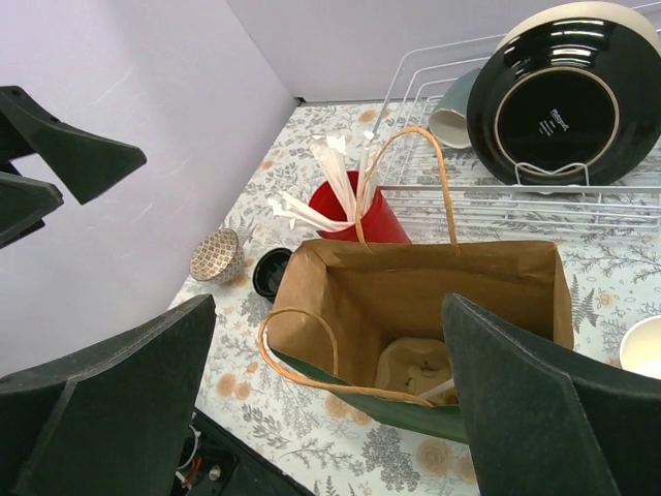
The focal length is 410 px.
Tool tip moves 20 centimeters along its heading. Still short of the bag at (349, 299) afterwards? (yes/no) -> no
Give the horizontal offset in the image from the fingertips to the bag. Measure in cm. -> right: 2.0 centimeters
